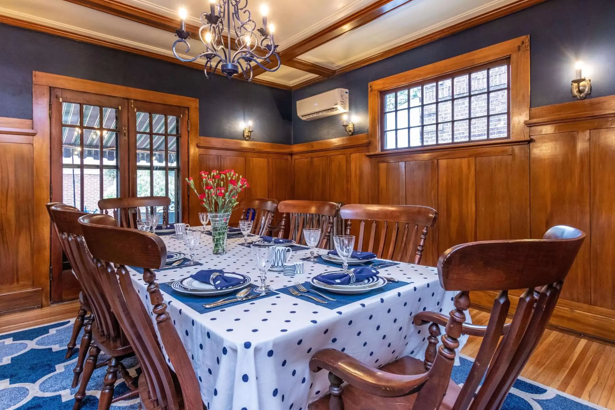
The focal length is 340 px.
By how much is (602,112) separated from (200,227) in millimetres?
3016

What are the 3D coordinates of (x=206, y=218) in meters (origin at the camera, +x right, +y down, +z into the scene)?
(-0.61, 0.08, 2.05)

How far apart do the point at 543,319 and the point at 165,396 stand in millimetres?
964

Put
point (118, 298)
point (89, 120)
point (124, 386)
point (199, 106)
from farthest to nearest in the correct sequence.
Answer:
point (199, 106) → point (89, 120) → point (124, 386) → point (118, 298)

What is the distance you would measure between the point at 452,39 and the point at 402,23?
20.0 inches

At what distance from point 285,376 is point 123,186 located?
3.36 m

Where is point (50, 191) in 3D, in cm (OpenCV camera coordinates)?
(-238, -12, 313)

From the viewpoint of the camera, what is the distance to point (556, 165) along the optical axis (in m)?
2.61

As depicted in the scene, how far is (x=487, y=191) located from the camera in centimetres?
302

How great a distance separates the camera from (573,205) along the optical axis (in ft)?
8.37

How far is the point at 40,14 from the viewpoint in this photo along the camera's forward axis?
9.61 feet

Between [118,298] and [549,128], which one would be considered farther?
[549,128]

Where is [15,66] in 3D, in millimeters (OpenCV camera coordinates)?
(-2564, -1218, 2957)

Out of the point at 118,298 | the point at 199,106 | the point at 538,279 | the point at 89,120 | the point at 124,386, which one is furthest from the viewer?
the point at 199,106

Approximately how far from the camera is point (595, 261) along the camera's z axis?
2.48 metres

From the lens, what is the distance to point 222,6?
2085mm

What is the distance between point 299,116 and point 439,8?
7.47 feet

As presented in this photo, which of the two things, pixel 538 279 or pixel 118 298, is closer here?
pixel 538 279

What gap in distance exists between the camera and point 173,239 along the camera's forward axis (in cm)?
214

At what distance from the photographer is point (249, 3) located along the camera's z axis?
2835mm

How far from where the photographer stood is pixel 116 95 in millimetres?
3473

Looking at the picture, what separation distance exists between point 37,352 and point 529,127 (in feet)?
12.9

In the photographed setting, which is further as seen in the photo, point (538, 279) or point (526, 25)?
point (526, 25)
